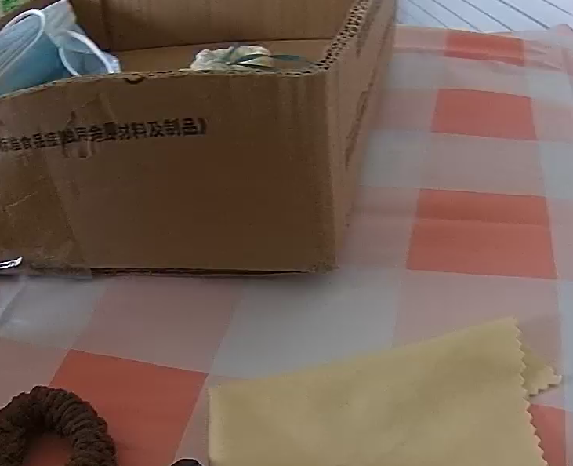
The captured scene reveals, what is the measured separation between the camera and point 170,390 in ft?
0.587

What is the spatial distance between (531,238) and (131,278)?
0.158 metres

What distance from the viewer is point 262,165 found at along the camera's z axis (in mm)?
180

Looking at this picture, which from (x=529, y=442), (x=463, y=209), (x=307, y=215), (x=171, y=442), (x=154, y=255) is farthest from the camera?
(x=463, y=209)

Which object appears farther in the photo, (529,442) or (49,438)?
(49,438)

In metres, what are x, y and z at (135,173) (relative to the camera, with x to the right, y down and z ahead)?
(-0.051, -0.021, 0.191)

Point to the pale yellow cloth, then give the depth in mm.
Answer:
(388,465), 142 mm

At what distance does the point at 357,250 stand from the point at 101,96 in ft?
0.362

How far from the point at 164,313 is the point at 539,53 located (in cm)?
32.7

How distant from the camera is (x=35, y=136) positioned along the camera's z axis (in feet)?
0.615

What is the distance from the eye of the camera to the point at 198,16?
0.404 m

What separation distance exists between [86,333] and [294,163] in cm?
9.7

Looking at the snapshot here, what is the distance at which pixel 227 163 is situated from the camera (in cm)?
18.2

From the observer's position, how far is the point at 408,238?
0.225 meters

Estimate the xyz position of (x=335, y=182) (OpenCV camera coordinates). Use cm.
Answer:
(1.5, -1.6, 18.6)

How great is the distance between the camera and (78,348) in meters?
0.199

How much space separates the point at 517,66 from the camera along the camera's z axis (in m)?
0.369

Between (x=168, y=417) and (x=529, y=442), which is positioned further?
(x=168, y=417)
